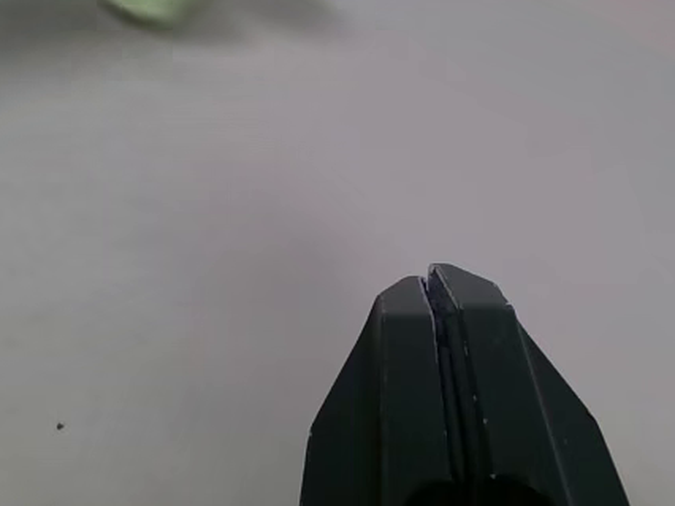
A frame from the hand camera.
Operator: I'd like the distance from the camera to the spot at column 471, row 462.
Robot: 6.0 cm
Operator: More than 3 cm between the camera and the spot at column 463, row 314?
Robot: yes
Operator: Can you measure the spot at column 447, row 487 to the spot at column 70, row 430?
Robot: 11.9 cm
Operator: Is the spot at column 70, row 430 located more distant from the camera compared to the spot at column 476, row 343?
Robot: yes
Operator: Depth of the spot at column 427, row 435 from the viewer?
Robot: 6.1 cm
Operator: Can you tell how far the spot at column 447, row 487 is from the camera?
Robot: 5.9 cm
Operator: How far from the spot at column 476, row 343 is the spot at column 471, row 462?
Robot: 1.4 cm
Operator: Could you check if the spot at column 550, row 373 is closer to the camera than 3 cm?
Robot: no
